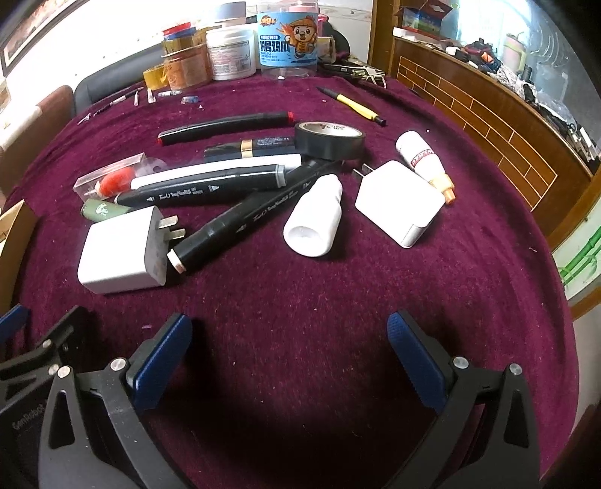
**Question:** If the white bottle @ column 316, row 222 were exchanged with the white charger, would the white bottle @ column 316, row 222 have to travel rightward in the camera's view?
**Answer:** no

**Question:** Going sideways from the left border of the picture to the white bottle @ column 316, row 222, would the path cross the white charger's horizontal position?
**Answer:** yes

